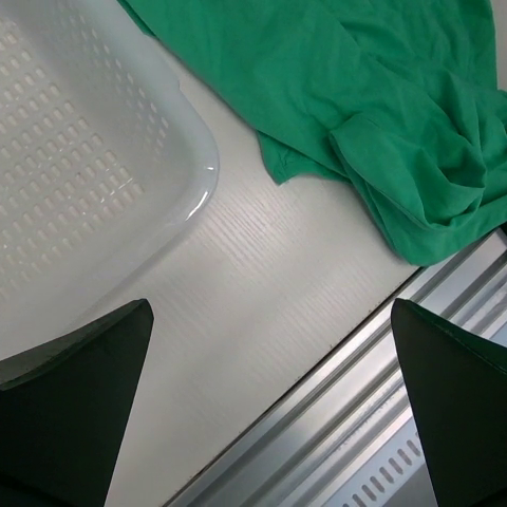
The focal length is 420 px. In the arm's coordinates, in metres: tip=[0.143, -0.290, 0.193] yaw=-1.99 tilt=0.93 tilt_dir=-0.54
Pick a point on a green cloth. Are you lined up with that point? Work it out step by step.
Green cloth: pixel (374, 95)
Where the gripper would land if it went straight down: (237, 289)
Offset right in the picture ~ 0.102 m
Offset up in the picture ~ 0.149 m
Picture right, in the arm's axes = (cos(yaw), sin(yaw)) = (cos(-1.99), sin(-1.99)) = (-0.407, -0.913)
Picture up, in the arm's axes = (-sin(yaw), cos(yaw)) = (0.913, -0.407)
Move = offset right * picture right + offset up * picture up = 0.102 * (-0.407, -0.913) + 0.149 * (0.913, -0.407) = (0.095, -0.154) m
New position = tip + move = (0.143, -0.290) + (0.095, -0.154) = (0.238, -0.444) m
Length of the move = sqrt(0.095**2 + (-0.154)**2) = 0.181 m
Lined up (within 0.02 m)? 0.181 >= 0.02, so no
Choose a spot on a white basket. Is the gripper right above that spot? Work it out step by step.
White basket: pixel (76, 158)
Where the gripper would land if it went straight down: (237, 289)
Offset right in the picture ~ -0.121 m
Offset up in the picture ~ 0.098 m
Picture right, in the arm's axes = (cos(yaw), sin(yaw)) = (cos(-1.99), sin(-1.99)) = (-0.407, -0.913)
Picture up, in the arm's axes = (-sin(yaw), cos(yaw)) = (0.913, -0.407)
Move = offset right * picture right + offset up * picture up = -0.121 * (-0.407, -0.913) + 0.098 * (0.913, -0.407) = (0.139, 0.071) m
New position = tip + move = (0.143, -0.290) + (0.139, 0.071) = (0.282, -0.219) m
Length of the move = sqrt(0.139**2 + 0.071**2) = 0.156 m
Lined up (within 0.02 m)? 0.156 >= 0.02, so no
